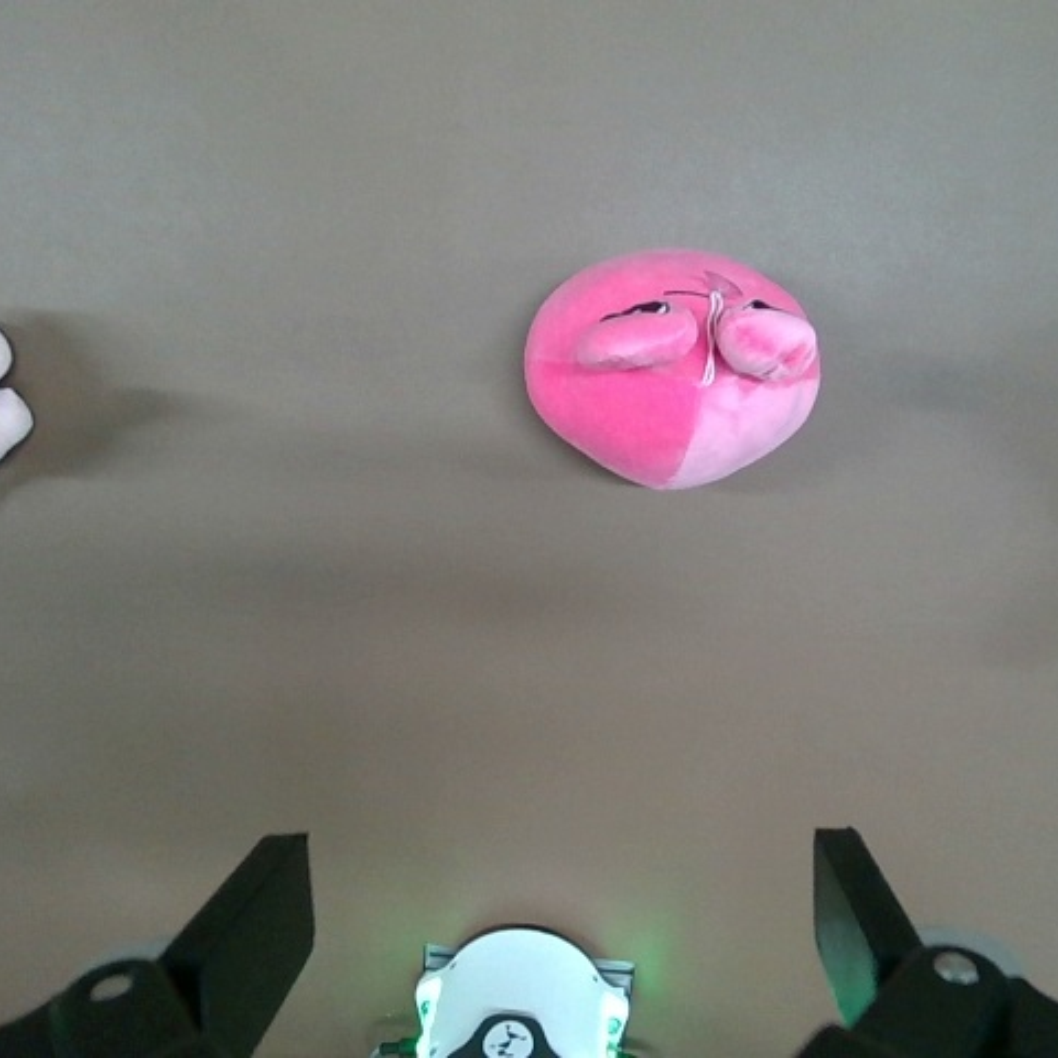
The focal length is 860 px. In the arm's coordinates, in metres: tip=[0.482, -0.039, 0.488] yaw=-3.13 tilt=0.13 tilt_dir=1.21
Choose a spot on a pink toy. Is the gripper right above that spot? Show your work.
Pink toy: pixel (671, 358)
Going straight down, the gripper lands at: (629, 460)
Offset right in the picture ~ 0.027 m
Offset up in the picture ~ 0.081 m
Picture right, in the arm's axes = (cos(yaw), sin(yaw)) = (cos(-3.13), sin(-3.13)) = (-1.000, -0.012)
Picture up, in the arm's axes = (-sin(yaw), cos(yaw)) = (0.012, -1.000)
Move = offset right * picture right + offset up * picture up = 0.027 * (-1.000, -0.012) + 0.081 * (0.012, -1.000) = (-0.026, -0.081) m
Goal = tip + move = (0.482, -0.039) + (-0.026, -0.081) = (0.456, -0.120) m
Length of the move = sqrt((-0.026)**2 + (-0.081)**2) = 0.085 m
Lined up (within 0.02 m)? 0.085 >= 0.02, so no
